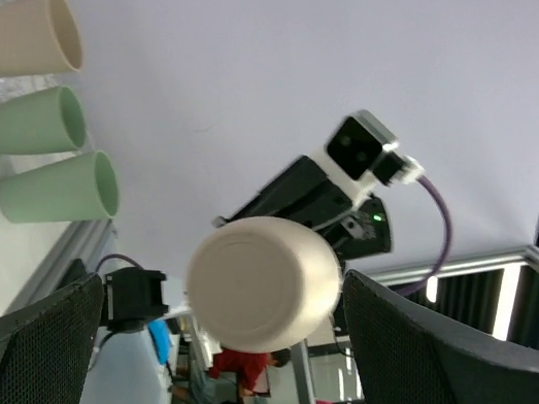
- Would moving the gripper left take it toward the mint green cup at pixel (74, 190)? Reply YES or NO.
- YES
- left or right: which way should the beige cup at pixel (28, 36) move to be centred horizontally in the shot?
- right
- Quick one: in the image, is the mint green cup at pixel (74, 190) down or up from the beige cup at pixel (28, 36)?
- down
